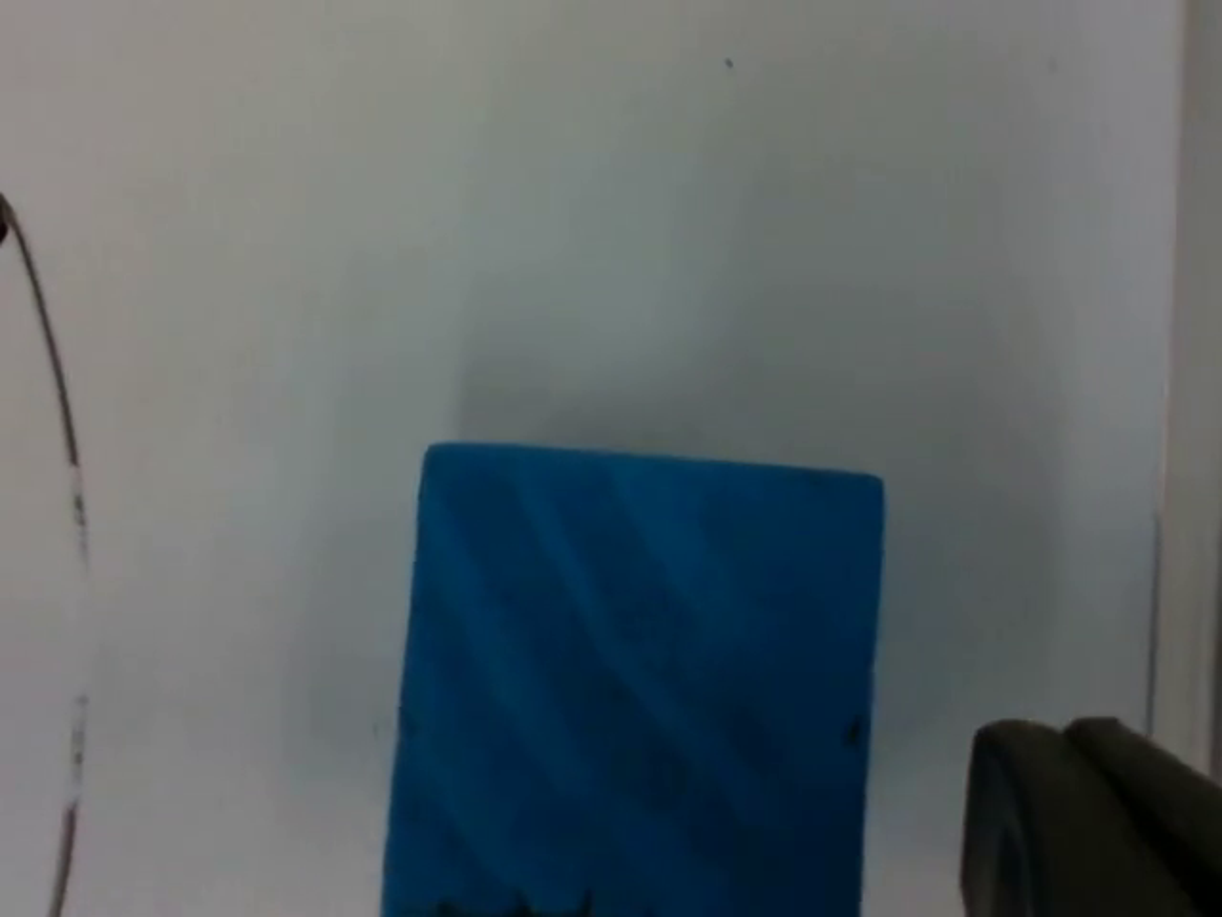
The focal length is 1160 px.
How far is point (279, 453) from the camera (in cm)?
17.6
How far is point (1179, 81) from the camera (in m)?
0.183
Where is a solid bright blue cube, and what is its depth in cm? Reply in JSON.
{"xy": [634, 711], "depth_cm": 12.3}
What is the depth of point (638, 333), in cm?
17.8
